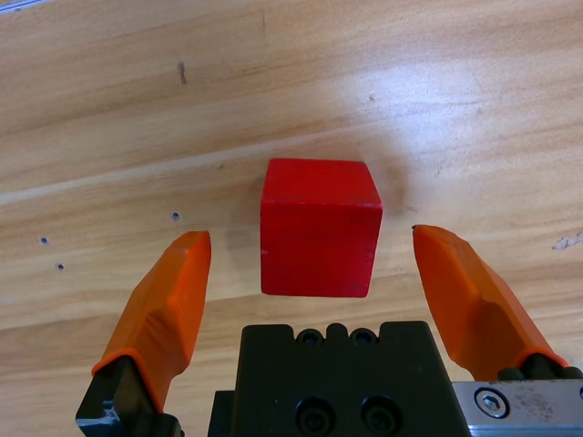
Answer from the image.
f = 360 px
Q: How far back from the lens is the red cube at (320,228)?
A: Approximately 11.8 centimeters.
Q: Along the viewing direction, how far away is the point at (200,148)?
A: Approximately 14.9 centimeters.
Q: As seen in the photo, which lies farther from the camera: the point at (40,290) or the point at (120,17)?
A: The point at (40,290).
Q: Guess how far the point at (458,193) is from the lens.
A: Approximately 15.6 centimeters.
